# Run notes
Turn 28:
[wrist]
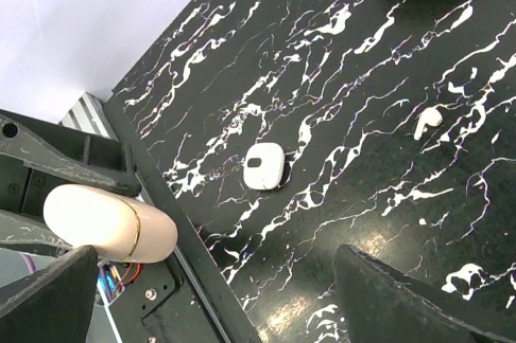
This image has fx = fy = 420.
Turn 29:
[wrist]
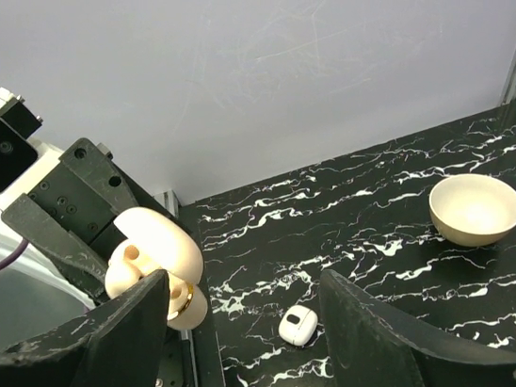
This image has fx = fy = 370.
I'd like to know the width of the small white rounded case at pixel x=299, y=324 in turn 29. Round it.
My estimate is 2 inches.
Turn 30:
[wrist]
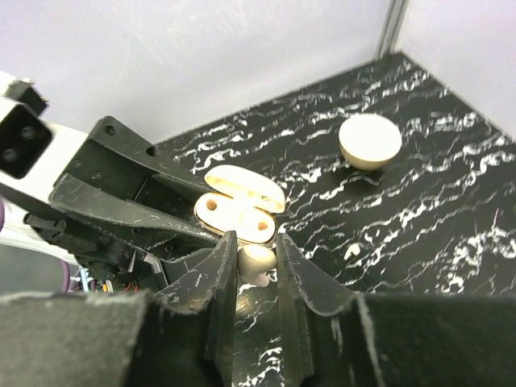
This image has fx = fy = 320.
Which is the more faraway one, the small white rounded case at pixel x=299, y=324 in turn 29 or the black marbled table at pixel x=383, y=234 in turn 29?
It's the black marbled table.
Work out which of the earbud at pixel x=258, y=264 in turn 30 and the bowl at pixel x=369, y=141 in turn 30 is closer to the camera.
The earbud is closer.
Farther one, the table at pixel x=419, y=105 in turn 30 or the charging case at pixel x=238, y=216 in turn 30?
Farther: the table
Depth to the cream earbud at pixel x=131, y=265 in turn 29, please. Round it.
It's about 7 inches away.
